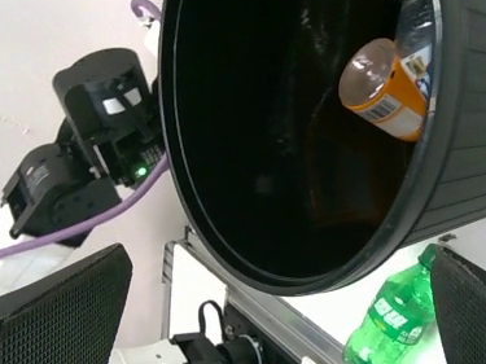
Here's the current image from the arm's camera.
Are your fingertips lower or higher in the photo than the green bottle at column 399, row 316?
higher
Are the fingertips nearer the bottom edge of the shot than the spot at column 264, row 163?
yes
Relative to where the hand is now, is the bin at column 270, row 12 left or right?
left
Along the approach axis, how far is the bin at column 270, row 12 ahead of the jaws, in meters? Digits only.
0.257
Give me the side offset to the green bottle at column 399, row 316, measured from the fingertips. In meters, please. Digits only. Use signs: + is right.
+0.101
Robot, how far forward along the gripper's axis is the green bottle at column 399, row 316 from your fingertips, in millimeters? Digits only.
138
